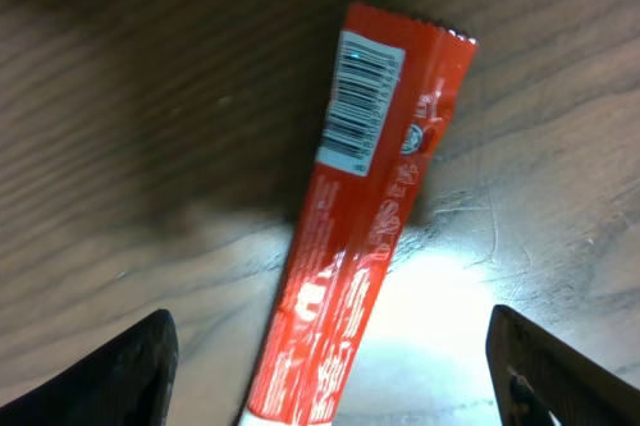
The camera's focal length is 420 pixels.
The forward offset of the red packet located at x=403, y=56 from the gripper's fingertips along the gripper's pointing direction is 3.3 cm.
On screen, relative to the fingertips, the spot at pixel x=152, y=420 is lower.
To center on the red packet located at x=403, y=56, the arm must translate right.
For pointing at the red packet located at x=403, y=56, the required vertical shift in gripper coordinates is up.
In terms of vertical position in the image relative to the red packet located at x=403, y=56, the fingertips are further down.
